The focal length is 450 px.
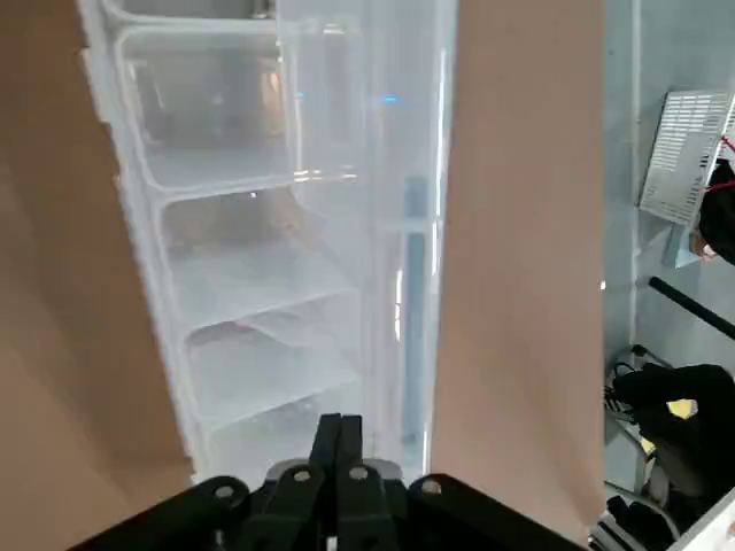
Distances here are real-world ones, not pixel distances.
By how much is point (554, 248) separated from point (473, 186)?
0.128m

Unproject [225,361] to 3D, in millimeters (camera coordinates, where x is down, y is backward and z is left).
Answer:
(47, -249, 80)

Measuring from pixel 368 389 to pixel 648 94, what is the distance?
1342mm

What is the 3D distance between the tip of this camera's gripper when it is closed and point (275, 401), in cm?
9.0

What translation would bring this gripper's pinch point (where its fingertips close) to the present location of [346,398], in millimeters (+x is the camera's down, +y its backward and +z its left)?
(27, -141, 7)

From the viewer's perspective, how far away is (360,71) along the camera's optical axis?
0.267 m

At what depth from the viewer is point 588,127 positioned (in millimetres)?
384

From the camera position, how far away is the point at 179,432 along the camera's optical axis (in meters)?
0.315

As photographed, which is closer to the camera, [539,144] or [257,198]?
[257,198]

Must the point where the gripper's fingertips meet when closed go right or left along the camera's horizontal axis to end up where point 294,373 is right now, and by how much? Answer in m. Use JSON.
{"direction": "left", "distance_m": 0.034}

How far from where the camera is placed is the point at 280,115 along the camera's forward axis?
0.842ft

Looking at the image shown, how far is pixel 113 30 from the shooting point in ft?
0.683

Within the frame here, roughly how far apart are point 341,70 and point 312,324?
15.3cm

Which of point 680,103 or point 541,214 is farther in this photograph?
point 680,103

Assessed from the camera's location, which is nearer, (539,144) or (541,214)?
(539,144)

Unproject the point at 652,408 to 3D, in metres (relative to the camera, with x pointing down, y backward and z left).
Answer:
(0.433, -1.461, -0.940)

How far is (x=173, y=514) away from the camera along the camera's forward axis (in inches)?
3.71

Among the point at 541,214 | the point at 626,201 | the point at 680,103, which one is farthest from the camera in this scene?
the point at 626,201

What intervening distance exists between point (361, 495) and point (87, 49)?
0.232 metres

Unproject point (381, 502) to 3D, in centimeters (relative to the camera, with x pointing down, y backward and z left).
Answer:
(4.9, -9.6, -0.3)

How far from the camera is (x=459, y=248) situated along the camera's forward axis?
371 millimetres

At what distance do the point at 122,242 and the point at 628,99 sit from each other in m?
1.363

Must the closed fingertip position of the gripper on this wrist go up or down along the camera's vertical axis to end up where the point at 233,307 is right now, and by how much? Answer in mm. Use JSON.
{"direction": "up", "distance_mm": 40}

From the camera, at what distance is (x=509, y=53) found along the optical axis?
0.320 meters

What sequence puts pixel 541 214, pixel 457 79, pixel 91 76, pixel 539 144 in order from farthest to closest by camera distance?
pixel 541 214
pixel 539 144
pixel 457 79
pixel 91 76

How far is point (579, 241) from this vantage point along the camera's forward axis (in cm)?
43.9

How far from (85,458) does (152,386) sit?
6.4 cm
